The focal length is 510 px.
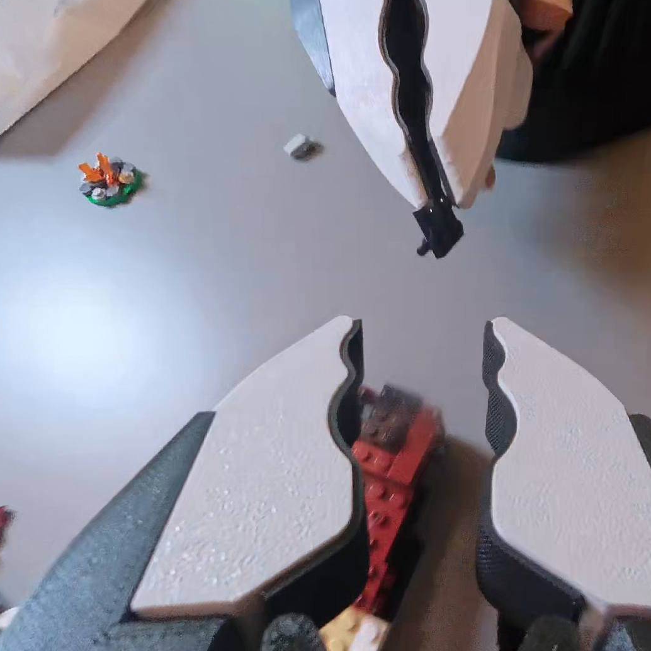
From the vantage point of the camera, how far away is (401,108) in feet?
0.533

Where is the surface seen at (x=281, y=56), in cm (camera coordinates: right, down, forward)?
(-2.4, -18.0, 37.0)

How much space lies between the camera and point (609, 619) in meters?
0.054

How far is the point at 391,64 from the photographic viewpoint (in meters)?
0.165

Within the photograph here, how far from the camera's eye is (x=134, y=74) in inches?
15.65

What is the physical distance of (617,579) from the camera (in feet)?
0.187

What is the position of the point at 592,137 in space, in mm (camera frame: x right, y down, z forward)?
(141, -98, 250)

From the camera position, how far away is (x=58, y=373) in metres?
0.274

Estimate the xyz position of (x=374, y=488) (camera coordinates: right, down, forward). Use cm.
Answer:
(1.9, 5.7, 17.2)

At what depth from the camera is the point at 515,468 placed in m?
0.076

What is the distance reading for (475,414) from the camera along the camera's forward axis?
0.666ft

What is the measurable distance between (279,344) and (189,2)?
0.321m

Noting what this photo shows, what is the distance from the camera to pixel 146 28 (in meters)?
0.428
